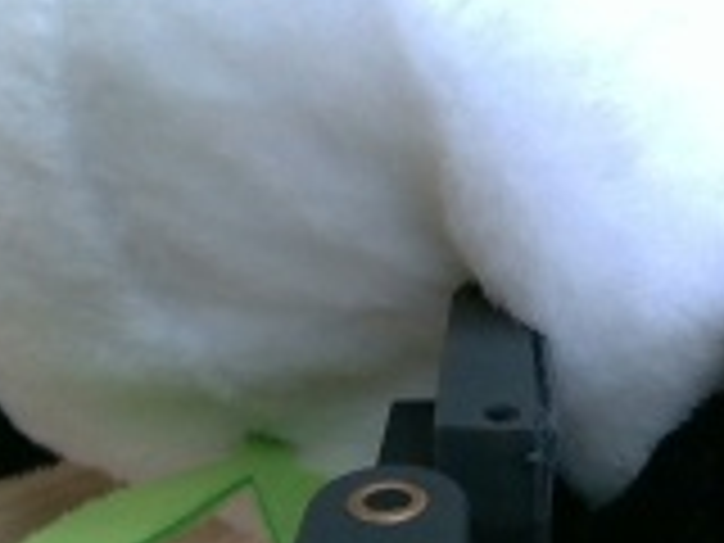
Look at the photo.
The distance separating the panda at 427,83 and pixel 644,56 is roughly 0.023 m.
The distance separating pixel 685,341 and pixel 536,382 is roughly 0.017 m.
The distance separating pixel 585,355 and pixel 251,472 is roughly 0.057 m.
